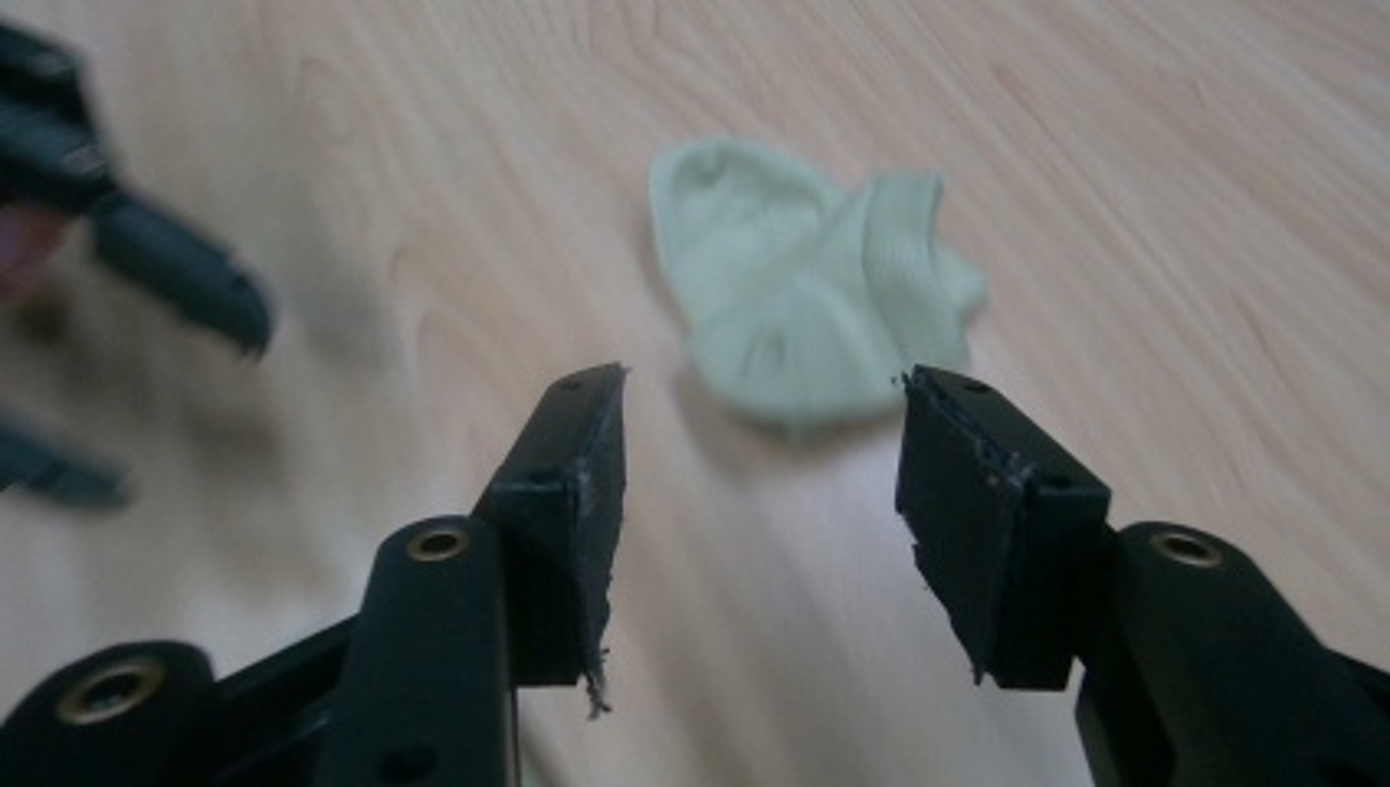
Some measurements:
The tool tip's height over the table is 0.075 m.
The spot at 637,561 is 0.000 m above the table.
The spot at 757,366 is 0.016 m above the table.
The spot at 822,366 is 0.016 m above the table.
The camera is 0.180 m above the table.
